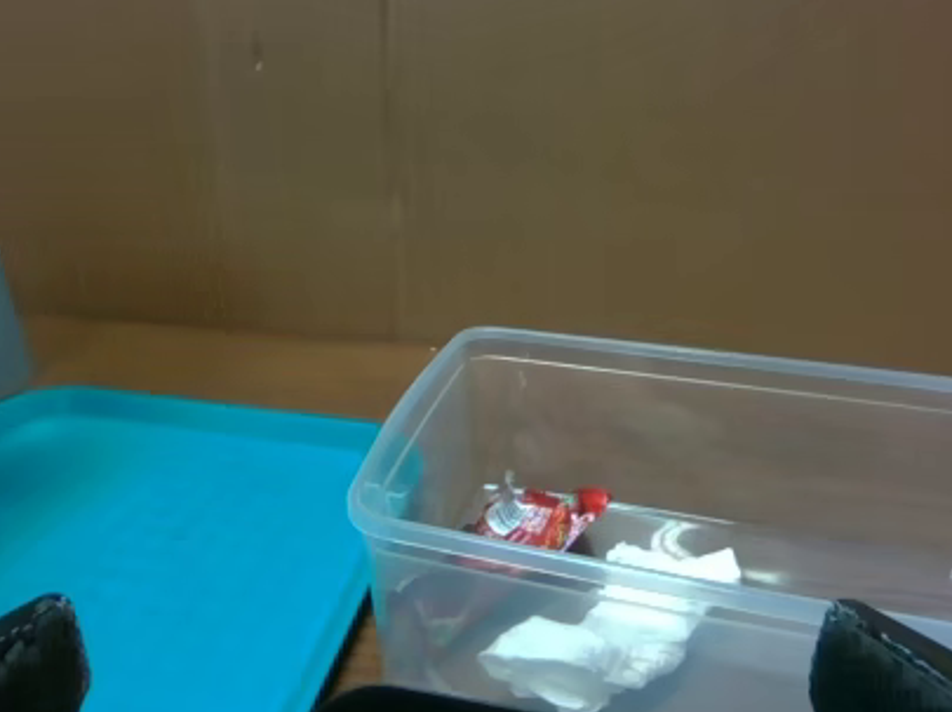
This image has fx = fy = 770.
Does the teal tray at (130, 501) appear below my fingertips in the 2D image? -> no
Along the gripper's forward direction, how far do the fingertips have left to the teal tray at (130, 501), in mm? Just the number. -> 288
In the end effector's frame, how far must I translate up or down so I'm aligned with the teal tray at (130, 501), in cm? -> 18.4 down
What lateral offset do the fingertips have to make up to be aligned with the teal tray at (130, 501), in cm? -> 18.1 left
